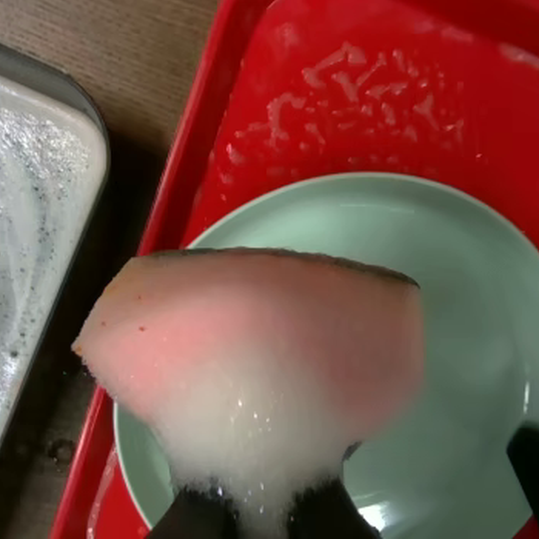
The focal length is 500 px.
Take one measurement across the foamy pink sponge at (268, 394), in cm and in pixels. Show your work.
True span ≈ 5.2 cm
Opposite edges: (110, 394), (418, 394)
Span in the image = 418 - 110 = 308 px
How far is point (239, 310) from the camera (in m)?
0.078
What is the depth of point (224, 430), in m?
0.074
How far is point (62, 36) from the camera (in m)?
0.179
